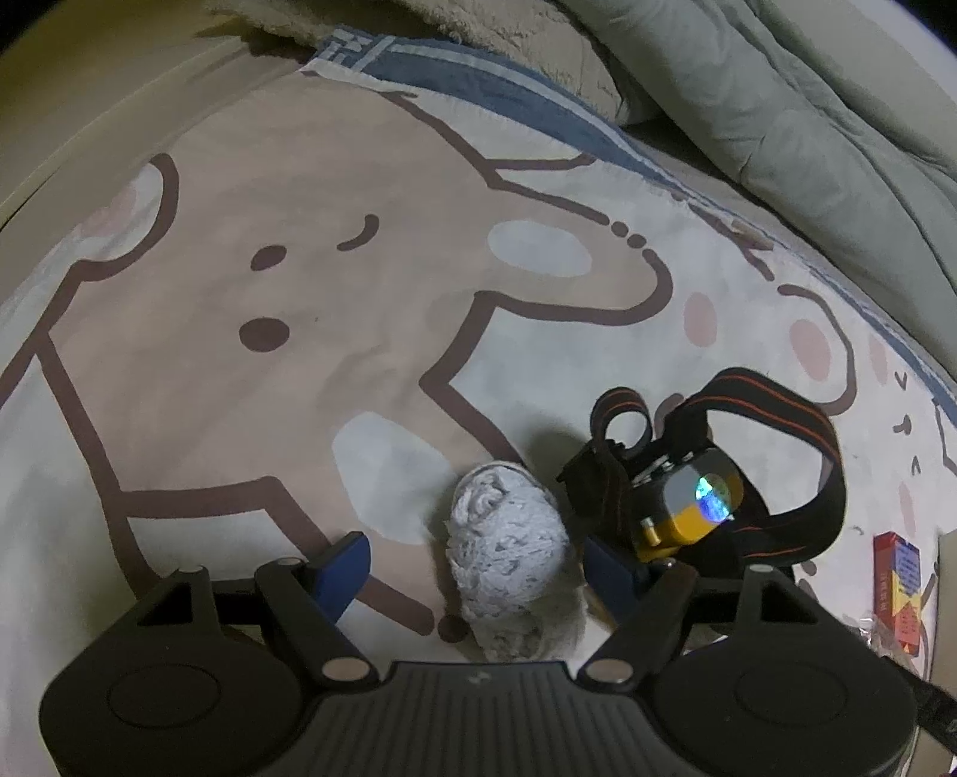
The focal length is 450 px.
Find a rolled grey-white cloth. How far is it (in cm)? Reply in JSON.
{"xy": [503, 538], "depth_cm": 15.0}
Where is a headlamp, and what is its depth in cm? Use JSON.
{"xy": [688, 502], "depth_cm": 13.7}
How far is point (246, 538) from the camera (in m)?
0.148
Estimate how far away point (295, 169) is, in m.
0.228
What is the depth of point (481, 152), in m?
0.272
